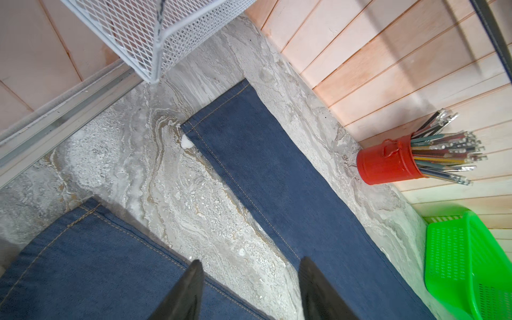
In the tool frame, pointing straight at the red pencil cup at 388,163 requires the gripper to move down.
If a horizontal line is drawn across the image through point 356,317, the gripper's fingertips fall above it.
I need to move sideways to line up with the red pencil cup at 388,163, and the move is 31cm right.
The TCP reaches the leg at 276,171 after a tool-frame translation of 5cm right, 8cm down and 24cm forward.
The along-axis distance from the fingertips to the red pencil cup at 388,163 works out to 29cm.
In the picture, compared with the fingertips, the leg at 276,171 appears higher.
